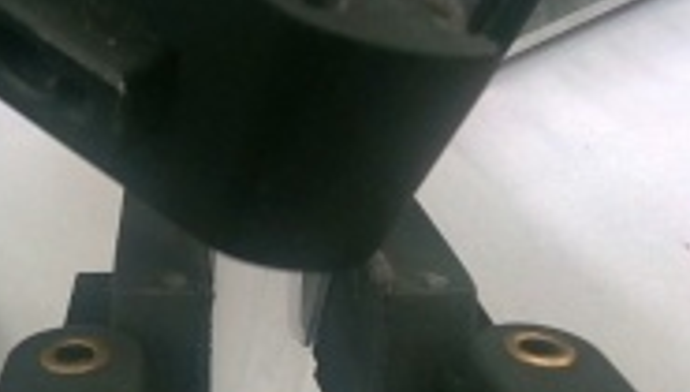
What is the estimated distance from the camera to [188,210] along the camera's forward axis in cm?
6.9

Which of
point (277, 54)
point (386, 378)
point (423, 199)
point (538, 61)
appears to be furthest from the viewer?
point (538, 61)

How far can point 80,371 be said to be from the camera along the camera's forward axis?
68 mm

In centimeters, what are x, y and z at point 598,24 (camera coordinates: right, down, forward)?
(8.8, -6.1, 31.4)

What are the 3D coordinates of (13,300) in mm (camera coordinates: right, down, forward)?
(-100, 31, 230)

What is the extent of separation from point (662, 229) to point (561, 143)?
0.136 ft

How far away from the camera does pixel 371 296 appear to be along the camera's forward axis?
8.1cm

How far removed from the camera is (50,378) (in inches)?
2.62

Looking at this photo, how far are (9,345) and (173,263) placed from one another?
0.539 feet

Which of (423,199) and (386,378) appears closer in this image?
(386,378)

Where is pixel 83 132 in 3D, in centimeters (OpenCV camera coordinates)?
(-2.1, -0.5, 6.5)

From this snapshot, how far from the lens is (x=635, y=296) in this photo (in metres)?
0.236

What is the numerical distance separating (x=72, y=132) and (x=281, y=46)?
0.067ft

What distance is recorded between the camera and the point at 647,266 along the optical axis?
0.797 ft

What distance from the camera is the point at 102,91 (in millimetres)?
61

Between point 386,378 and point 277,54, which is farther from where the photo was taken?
point 386,378

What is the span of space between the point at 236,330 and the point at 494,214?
173 mm

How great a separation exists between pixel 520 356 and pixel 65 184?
0.215 meters

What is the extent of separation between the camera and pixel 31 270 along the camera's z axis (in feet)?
0.779

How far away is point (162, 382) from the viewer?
7.6cm

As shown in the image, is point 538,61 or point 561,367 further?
point 538,61

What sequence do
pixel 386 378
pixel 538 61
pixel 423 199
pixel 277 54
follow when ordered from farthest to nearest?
pixel 538 61 > pixel 423 199 > pixel 386 378 > pixel 277 54

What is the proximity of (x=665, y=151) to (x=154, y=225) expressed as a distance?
0.220 m
